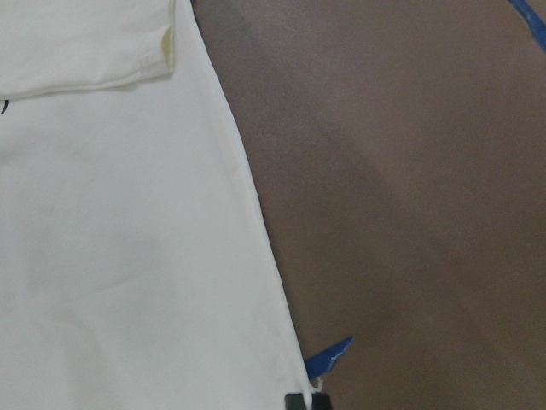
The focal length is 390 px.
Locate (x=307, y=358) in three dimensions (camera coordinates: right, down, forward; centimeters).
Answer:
(1.8, 8.2, 20.9)

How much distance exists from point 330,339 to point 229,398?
62 millimetres

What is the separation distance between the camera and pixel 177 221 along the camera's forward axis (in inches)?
9.33

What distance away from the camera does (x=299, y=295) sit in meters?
0.217

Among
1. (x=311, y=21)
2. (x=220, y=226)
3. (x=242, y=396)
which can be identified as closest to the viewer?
(x=242, y=396)

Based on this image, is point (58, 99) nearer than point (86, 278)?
No

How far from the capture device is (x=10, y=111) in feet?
0.898

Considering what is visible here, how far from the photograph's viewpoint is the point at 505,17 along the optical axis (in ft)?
0.757

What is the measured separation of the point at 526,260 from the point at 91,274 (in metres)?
0.243

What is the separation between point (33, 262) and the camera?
0.248m

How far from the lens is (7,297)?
0.806 feet

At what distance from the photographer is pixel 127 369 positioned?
0.733 feet

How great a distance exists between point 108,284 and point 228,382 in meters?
0.092

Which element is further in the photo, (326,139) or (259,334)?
(326,139)

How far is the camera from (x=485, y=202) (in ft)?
0.691

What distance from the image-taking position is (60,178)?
0.257 metres

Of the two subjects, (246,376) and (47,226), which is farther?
(47,226)

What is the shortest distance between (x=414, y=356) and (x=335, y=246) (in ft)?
0.223

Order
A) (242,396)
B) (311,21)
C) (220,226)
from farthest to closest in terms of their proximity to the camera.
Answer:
1. (311,21)
2. (220,226)
3. (242,396)

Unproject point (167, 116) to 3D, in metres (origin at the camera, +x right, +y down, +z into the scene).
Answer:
(-0.068, -0.056, 0.253)

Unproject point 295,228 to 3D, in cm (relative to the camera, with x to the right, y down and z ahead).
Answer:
(1.2, 1.4, 22.5)

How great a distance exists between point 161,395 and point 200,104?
17.2 cm

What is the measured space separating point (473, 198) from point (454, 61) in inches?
3.26
